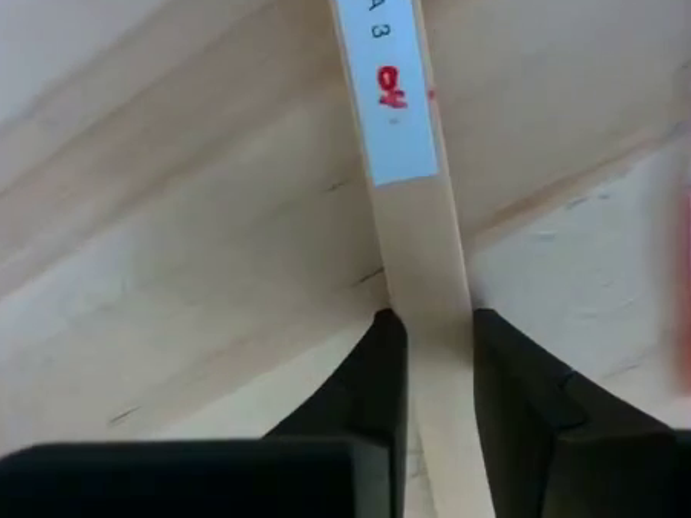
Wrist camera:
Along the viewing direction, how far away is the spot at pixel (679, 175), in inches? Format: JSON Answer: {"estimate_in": 3.5}
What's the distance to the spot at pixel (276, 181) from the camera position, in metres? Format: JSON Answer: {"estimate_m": 0.094}
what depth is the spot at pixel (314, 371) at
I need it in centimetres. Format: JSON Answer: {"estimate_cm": 10.9}
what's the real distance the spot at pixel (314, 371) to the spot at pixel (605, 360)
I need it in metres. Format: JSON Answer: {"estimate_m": 0.064}
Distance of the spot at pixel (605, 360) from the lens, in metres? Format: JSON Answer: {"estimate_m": 0.105}
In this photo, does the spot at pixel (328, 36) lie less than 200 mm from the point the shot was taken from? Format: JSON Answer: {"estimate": true}
